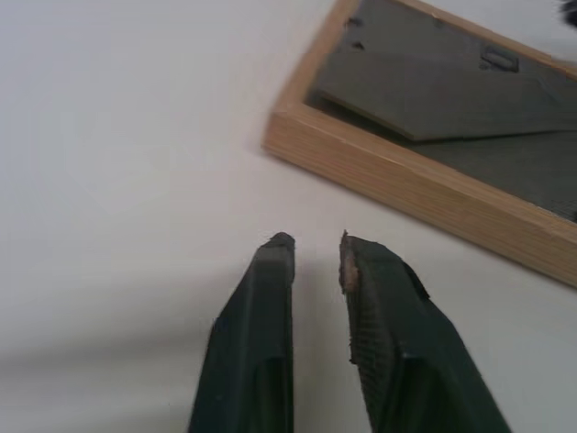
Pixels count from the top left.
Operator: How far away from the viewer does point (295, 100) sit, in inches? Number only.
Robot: 5.1
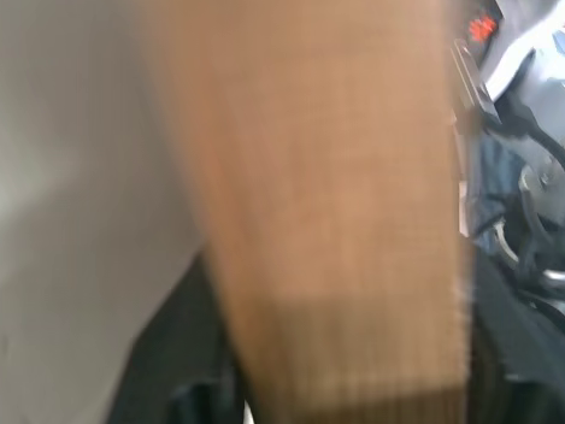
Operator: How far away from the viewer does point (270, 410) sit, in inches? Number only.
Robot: 2.6
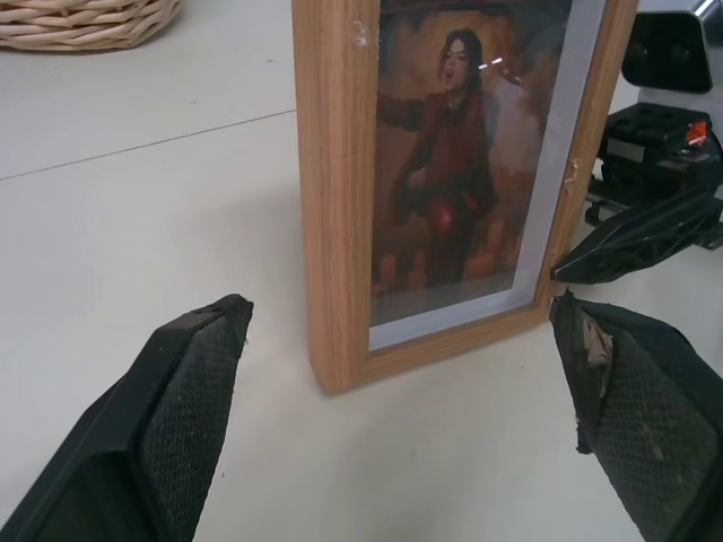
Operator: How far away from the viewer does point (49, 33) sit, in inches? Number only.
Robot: 13.0
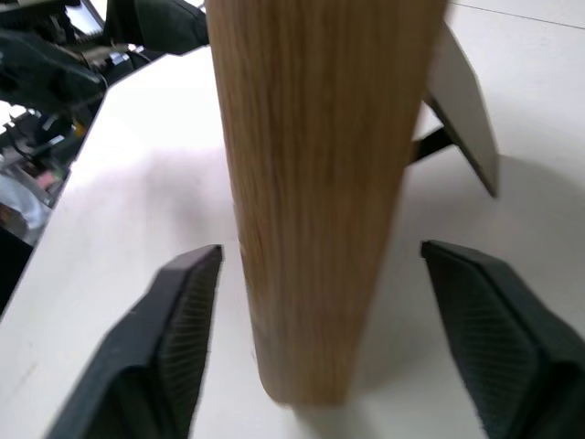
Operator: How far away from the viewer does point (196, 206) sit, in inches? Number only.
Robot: 9.6
